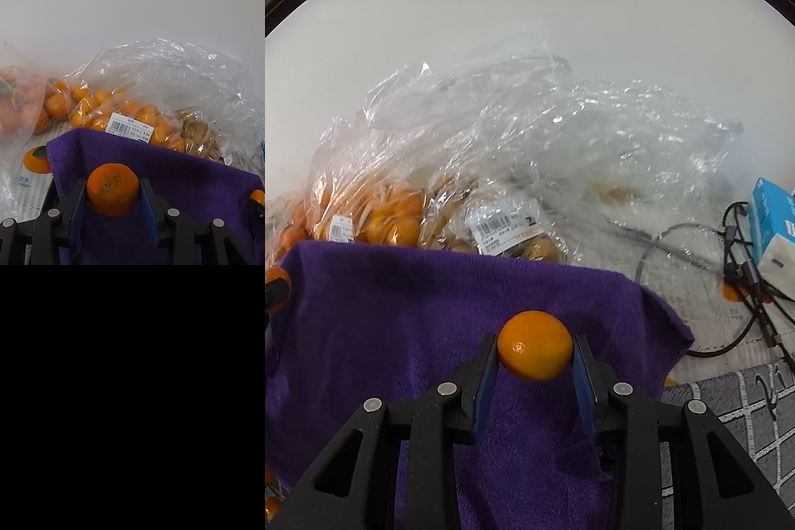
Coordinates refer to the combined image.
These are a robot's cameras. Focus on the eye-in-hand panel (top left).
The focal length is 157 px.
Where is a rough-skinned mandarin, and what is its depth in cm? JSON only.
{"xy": [113, 189], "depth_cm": 10.0}
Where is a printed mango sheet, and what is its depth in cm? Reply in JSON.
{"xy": [34, 170], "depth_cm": 16.2}
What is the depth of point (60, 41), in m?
0.205
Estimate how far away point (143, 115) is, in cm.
20.2
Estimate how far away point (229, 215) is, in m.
0.164
